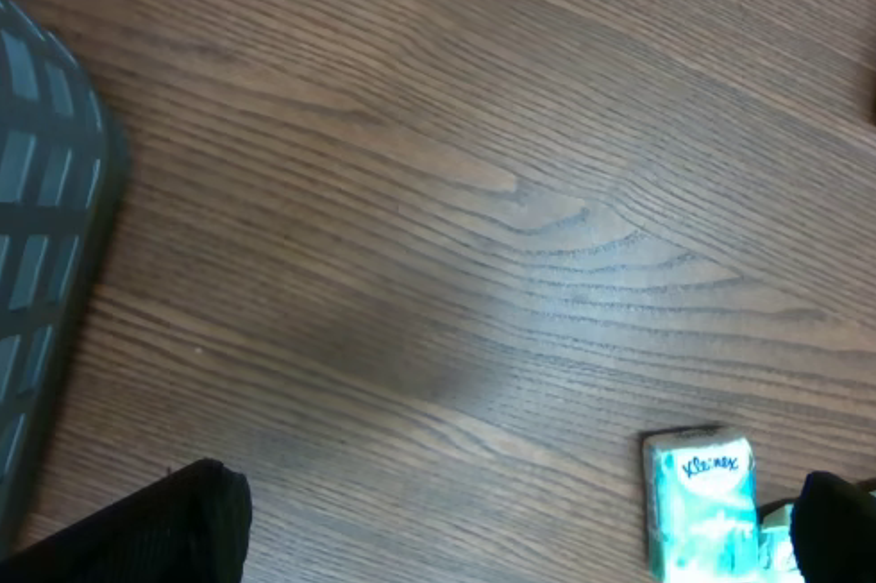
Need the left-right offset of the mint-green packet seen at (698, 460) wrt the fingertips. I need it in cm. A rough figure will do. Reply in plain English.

The lateral shift required before the jaws line up with the mint-green packet seen at (698, 460) is 9 cm right.

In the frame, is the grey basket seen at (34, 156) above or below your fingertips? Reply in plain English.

The grey basket seen at (34, 156) appears above the fingertips in the frame.

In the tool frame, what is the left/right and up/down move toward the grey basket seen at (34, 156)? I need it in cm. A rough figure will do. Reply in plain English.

The alignment correction needed for the grey basket seen at (34, 156) in the gripper frame is 15 cm left and 3 cm up.

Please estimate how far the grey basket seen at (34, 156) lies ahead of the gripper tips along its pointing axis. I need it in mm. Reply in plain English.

To be level with the grey basket seen at (34, 156), the gripper must still advance 114 mm.

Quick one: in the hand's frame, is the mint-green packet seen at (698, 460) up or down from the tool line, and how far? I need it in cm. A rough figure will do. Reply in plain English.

For the arm to point straight at the mint-green packet seen at (698, 460), its up/down shift in gripper coordinates is 13 cm down.

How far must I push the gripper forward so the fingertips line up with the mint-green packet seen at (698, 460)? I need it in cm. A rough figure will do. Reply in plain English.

To be level with the mint-green packet seen at (698, 460), the gripper must still advance 15 cm.

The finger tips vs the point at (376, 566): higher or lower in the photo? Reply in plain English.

The finger tips are higher in the photo.

